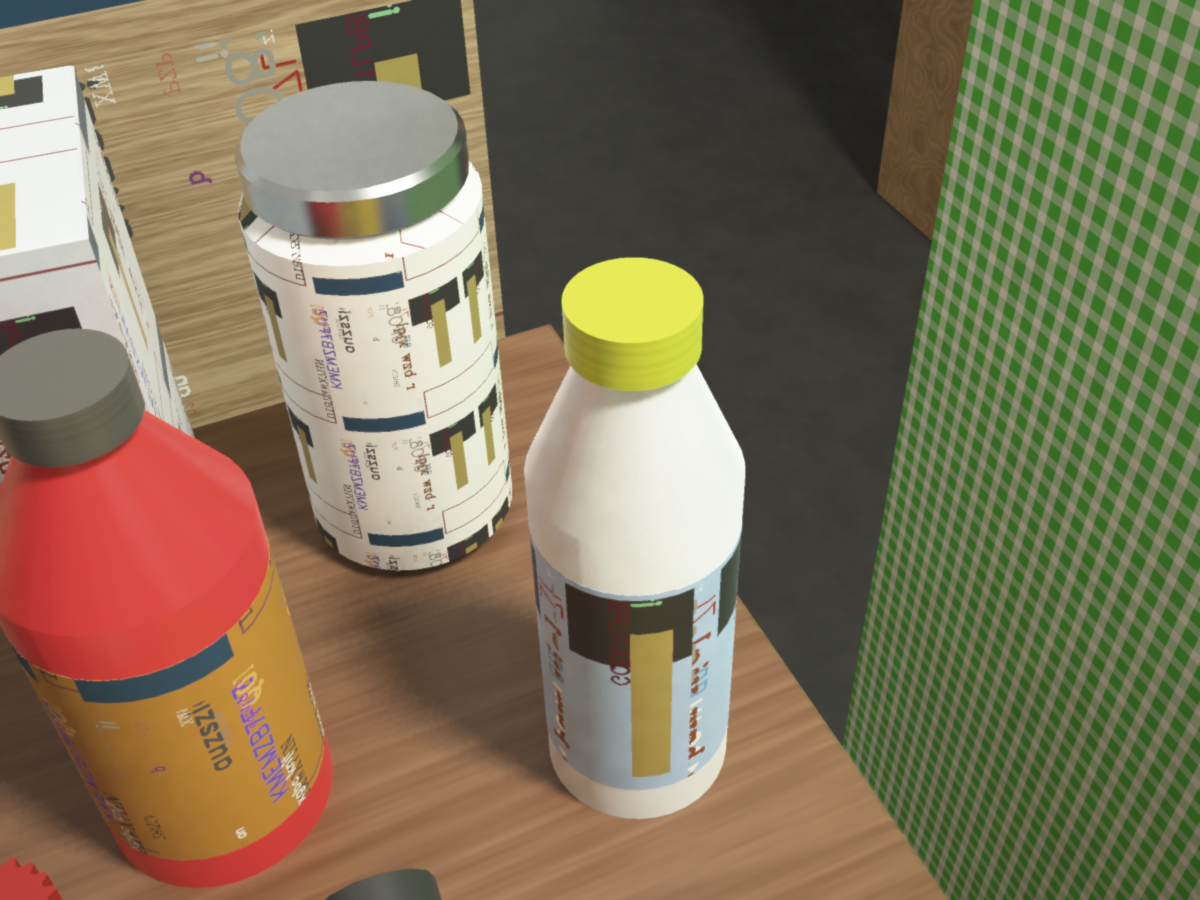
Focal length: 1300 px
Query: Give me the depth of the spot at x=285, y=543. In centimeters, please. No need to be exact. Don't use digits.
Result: forty-five centimetres
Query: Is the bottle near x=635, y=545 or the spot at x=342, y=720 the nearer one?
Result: the bottle near x=635, y=545
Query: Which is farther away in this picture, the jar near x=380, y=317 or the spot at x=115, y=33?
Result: the spot at x=115, y=33
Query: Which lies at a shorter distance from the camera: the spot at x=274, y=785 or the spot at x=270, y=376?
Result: the spot at x=274, y=785
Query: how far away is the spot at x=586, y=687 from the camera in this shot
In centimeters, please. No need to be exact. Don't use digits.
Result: thirty-three centimetres
